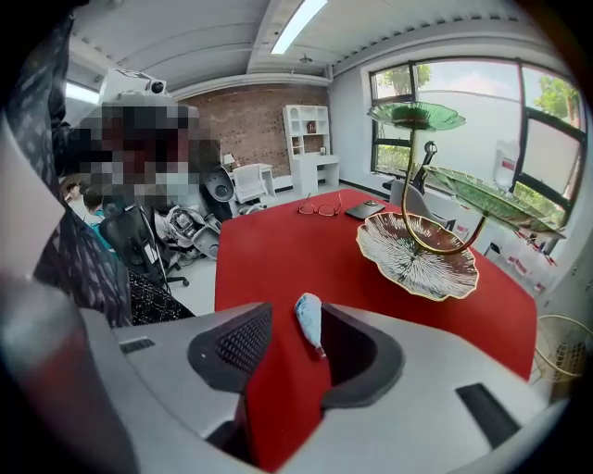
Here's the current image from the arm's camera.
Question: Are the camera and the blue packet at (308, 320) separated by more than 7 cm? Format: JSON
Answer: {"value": true}

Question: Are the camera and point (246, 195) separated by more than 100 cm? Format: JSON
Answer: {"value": true}

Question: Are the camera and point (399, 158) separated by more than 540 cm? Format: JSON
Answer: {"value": false}

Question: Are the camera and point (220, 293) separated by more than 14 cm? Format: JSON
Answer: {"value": true}

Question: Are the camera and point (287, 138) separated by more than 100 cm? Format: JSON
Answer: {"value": true}

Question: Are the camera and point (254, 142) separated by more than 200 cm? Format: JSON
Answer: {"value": true}

